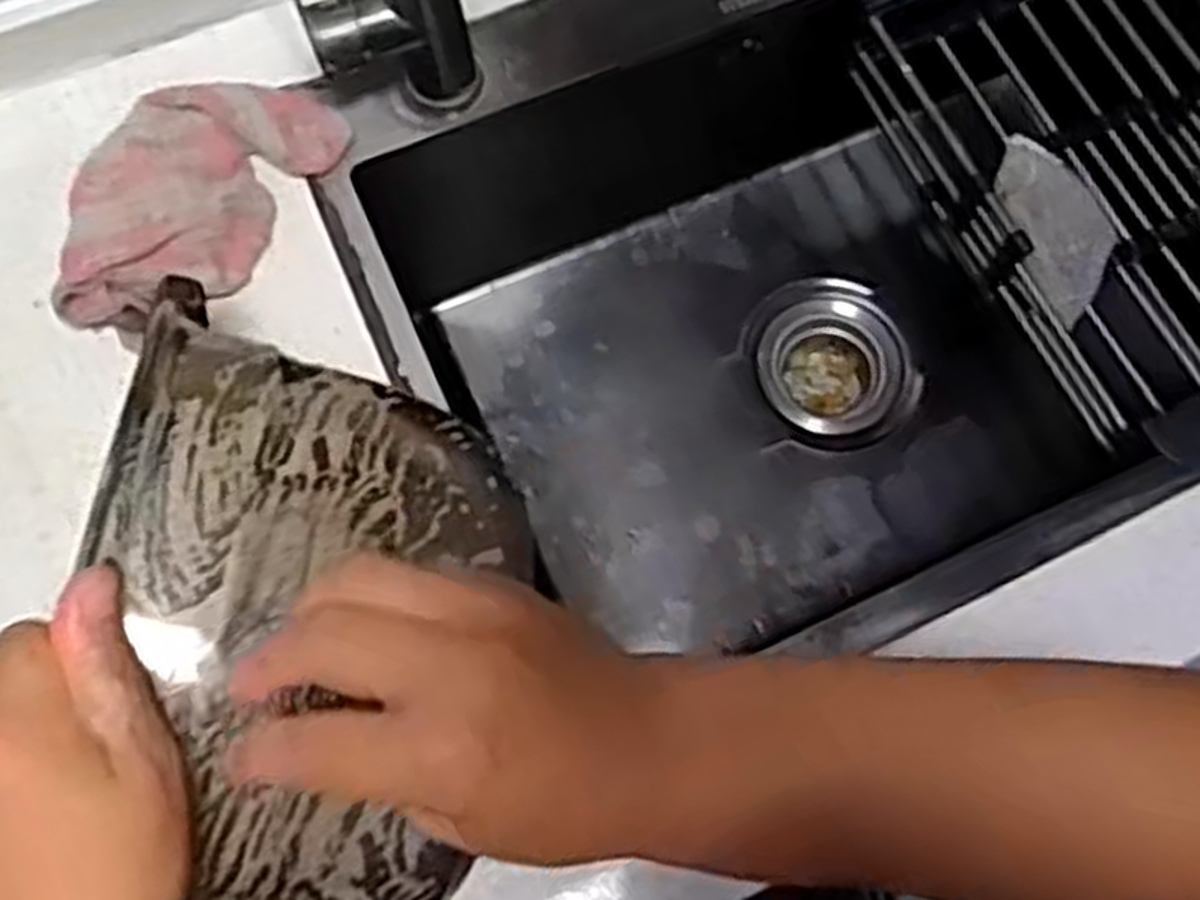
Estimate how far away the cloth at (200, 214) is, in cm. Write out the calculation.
Opposite edges: (270, 86), (88, 330)
Physical span ≈ 17.2 cm
Span in pixels = √((270 - 88)² + (330 - 86)²) = 304 px
Focal length ≈ 1180 px
Depth = focal length · physical span / span in pixels = 1180 · 17.2 / 304 = 66.8 cm
